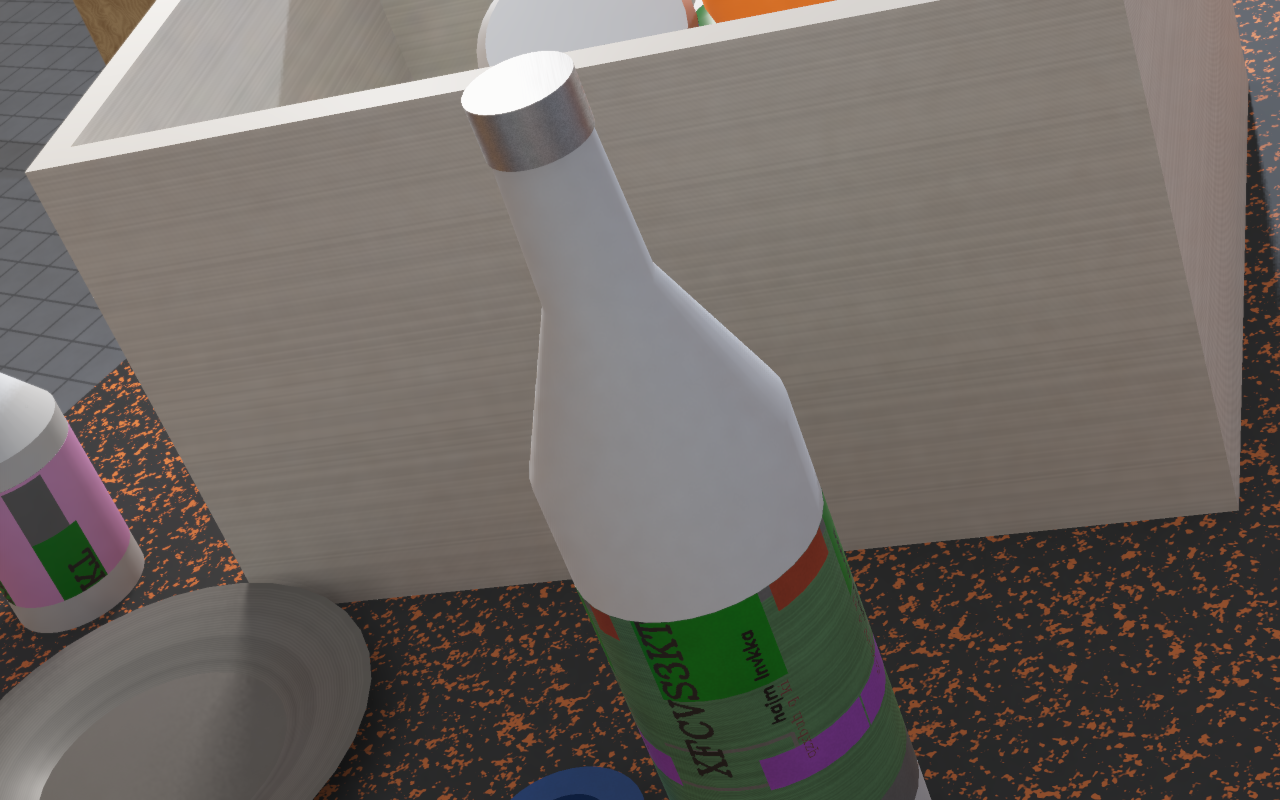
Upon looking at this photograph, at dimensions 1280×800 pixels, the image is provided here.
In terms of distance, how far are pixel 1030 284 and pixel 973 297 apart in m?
0.020

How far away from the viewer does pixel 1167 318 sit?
78.2 centimetres

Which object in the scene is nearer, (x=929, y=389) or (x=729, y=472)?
(x=729, y=472)

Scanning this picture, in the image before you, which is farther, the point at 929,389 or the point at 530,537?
the point at 530,537

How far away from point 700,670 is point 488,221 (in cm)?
23.1

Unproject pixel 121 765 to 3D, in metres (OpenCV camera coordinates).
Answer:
(-0.203, 0.143, 0.909)

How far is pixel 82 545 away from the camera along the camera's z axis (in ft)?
3.245

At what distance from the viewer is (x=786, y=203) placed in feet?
2.579

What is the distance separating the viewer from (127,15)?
2657 millimetres

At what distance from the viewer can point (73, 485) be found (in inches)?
38.66

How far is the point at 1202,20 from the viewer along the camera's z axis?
910 mm

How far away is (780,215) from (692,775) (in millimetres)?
209

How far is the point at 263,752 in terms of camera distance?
88.7cm

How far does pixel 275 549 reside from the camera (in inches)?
37.18

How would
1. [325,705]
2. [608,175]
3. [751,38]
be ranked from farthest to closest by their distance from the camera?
1. [325,705]
2. [751,38]
3. [608,175]

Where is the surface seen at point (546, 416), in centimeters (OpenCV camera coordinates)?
(-2.5, 0.4, 62.6)

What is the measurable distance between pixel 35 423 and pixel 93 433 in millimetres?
170

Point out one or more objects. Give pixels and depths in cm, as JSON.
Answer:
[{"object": "bottle", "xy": [682, 489], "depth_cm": 61.4}]
